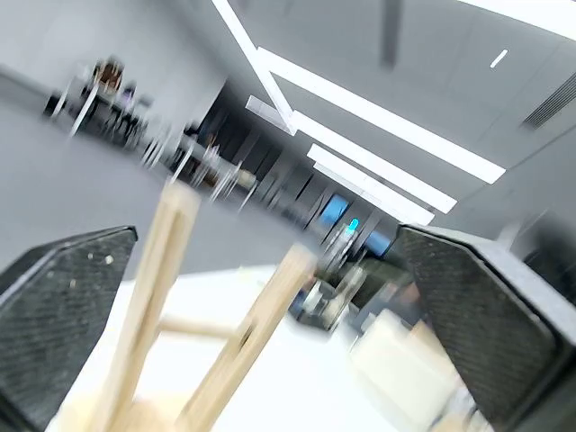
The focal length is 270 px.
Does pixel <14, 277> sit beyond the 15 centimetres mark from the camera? no
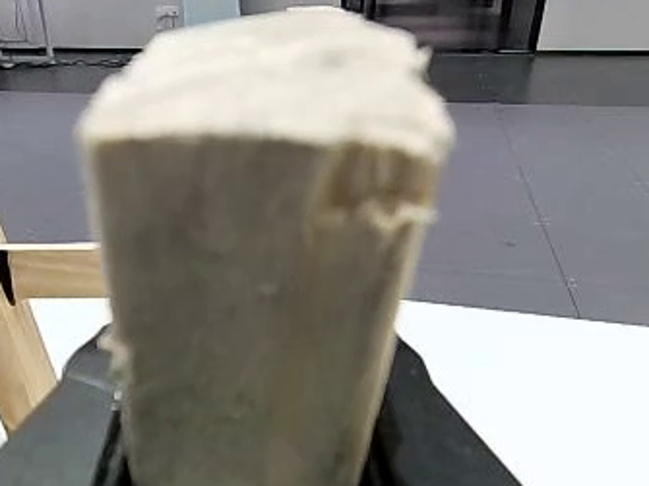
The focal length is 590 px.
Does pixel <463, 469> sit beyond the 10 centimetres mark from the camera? no
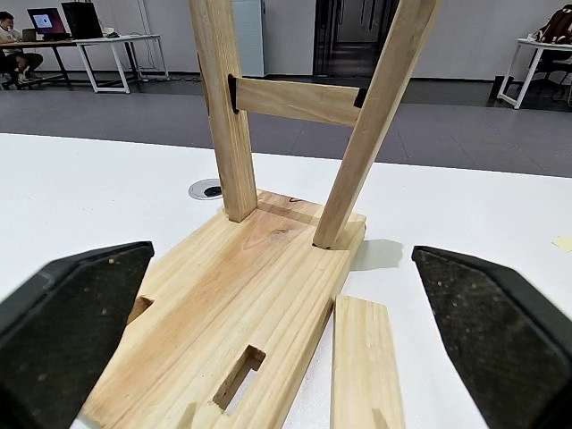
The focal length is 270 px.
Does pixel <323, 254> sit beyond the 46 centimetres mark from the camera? no
